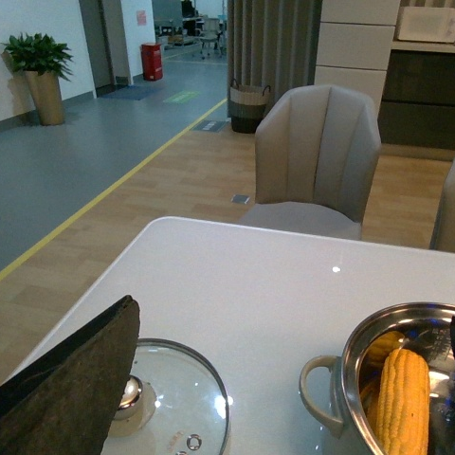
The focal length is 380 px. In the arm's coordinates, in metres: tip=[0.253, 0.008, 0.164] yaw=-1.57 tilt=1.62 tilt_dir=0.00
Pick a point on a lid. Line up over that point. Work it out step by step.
Lid: at (180, 417)
Spot straight below the gripper: below the image
Gap right in the image ≈ -0.089 m
Gap up in the image ≈ 0.213 m
Image right, in the arm's axes = (cos(yaw), sin(yaw)) = (cos(-1.57), sin(-1.57)) = (0.001, -1.000)
Image up, in the arm's axes = (-sin(yaw), cos(yaw)) = (1.000, 0.001)
Move = gap right * image right + gap up * image up = -0.089 * (0.001, -1.000) + 0.213 * (1.000, 0.001) = (0.213, 0.089) m
New position = tip + move = (0.253, 0.008) + (0.213, 0.089) = (0.466, 0.097) m
Distance to move = sqrt(0.213^2 + 0.089^2) = 0.231 m
Lined up already (within 0.02 m)? 0.231 >= 0.02, so no
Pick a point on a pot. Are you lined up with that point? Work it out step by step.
Pot: at (421, 324)
Spot straight below the gripper: below the image
Gap right in the image ≈ 0.177 m
Gap up in the image ≈ 0.241 m
Image right, in the arm's axes = (cos(yaw), sin(yaw)) = (cos(-1.57), sin(-1.57)) = (0.001, -1.000)
Image up, in the arm's axes = (-sin(yaw), cos(yaw)) = (1.000, 0.001)
Move = gap right * image right + gap up * image up = 0.177 * (0.001, -1.000) + 0.241 * (1.000, 0.001) = (0.241, -0.177) m
New position = tip + move = (0.253, 0.008) + (0.241, -0.177) = (0.494, -0.169) m
Distance to move = sqrt(0.241^2 + (-0.177)^2) = 0.299 m
Lined up (within 0.02 m)? 0.299 >= 0.02, so no
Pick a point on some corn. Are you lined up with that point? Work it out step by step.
Corn: at (404, 400)
Spot straight below the gripper: below the image
Gap right in the image ≈ 0.136 m
Gap up in the image ≈ 0.161 m
Image right, in the arm's axes = (cos(yaw), sin(yaw)) = (cos(-1.57), sin(-1.57)) = (0.001, -1.000)
Image up, in the arm's axes = (-sin(yaw), cos(yaw)) = (1.000, 0.001)
Move = gap right * image right + gap up * image up = 0.136 * (0.001, -1.000) + 0.161 * (1.000, 0.001) = (0.161, -0.136) m
New position = tip + move = (0.253, 0.008) + (0.161, -0.136) = (0.414, -0.128) m
Distance to move = sqrt(0.161^2 + (-0.136)^2) = 0.211 m
Lined up (within 0.02 m)? 0.211 >= 0.02, so no
